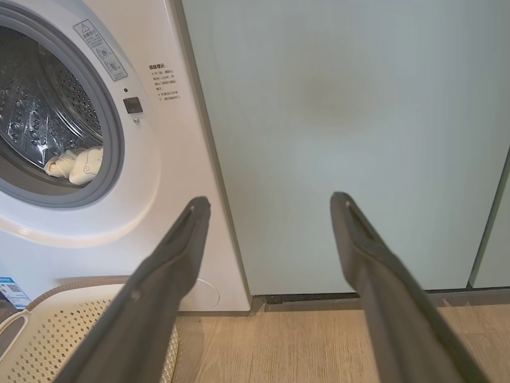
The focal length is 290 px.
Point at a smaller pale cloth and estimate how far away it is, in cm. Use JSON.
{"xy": [83, 173], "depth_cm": 56.0}
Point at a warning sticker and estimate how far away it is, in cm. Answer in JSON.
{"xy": [83, 28], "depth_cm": 36.7}
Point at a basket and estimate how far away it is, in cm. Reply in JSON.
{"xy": [59, 317], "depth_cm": 58.8}
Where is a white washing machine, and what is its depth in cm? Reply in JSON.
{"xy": [27, 5], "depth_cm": 35.6}
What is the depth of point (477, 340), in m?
0.55
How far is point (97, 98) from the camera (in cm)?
41.3
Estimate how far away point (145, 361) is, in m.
0.06
